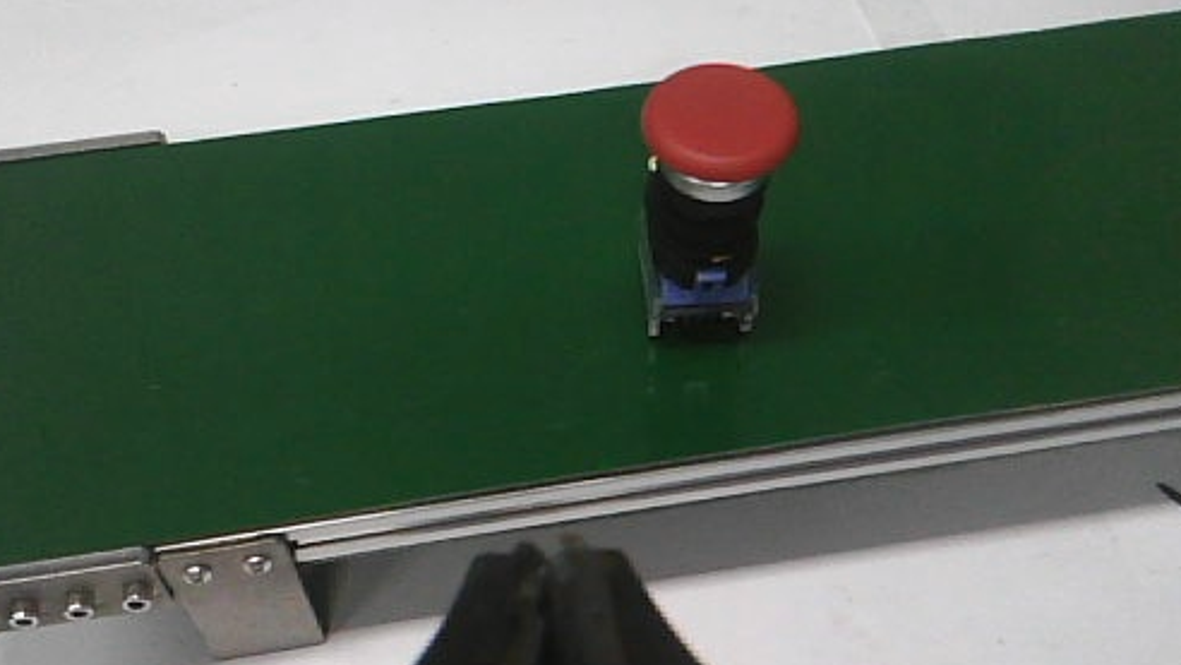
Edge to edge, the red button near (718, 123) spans 3.8 centimetres.
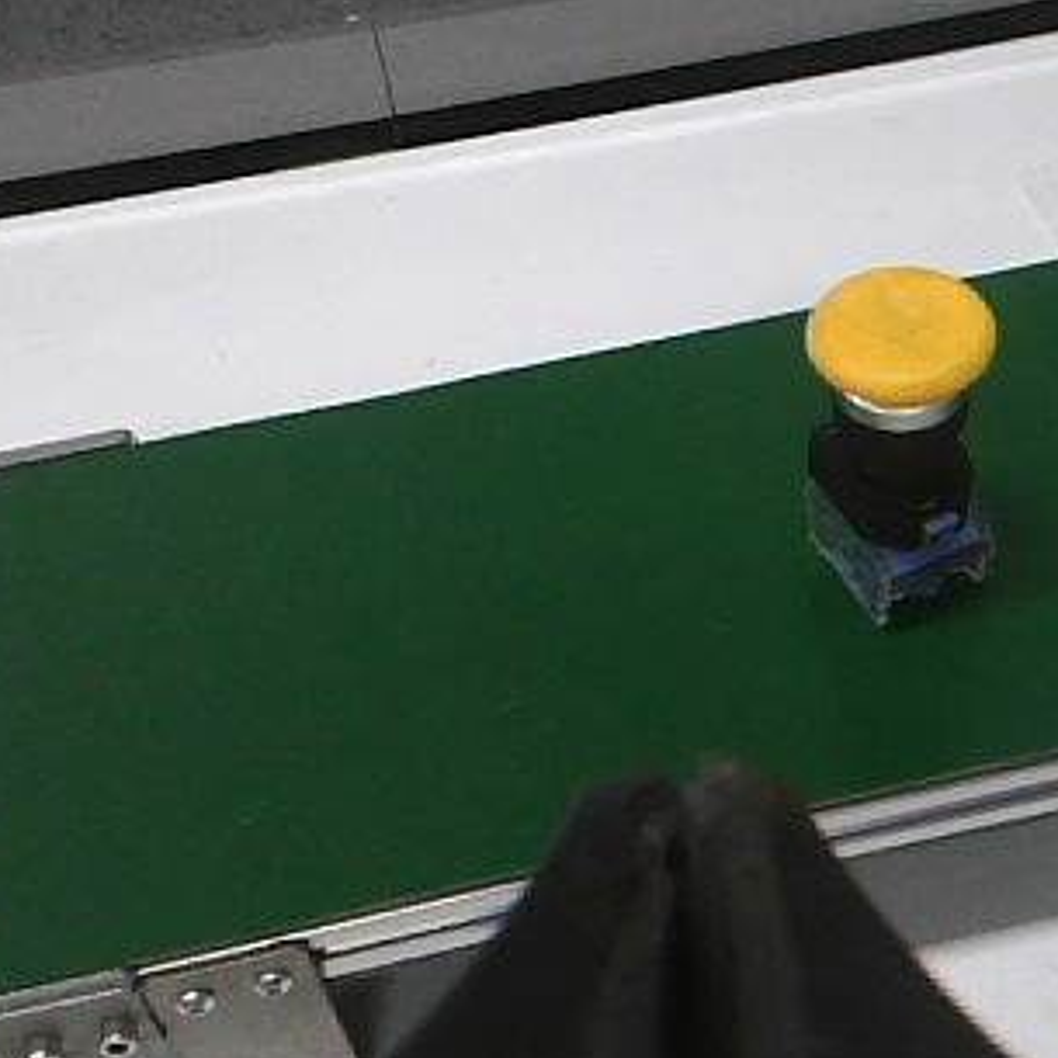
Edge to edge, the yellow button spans 3.6 centimetres.
